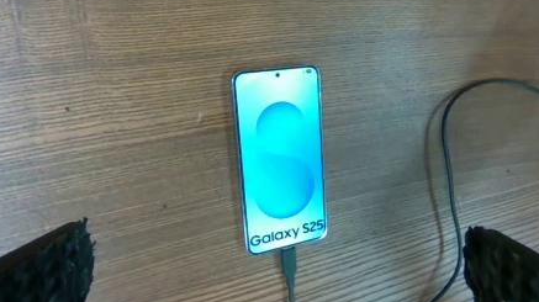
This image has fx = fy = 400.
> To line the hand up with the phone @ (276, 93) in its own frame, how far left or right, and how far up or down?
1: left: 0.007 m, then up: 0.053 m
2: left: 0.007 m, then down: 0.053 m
2
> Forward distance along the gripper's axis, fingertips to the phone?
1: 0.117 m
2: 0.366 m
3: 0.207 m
3
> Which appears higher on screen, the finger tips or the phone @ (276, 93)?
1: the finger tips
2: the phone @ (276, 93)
2
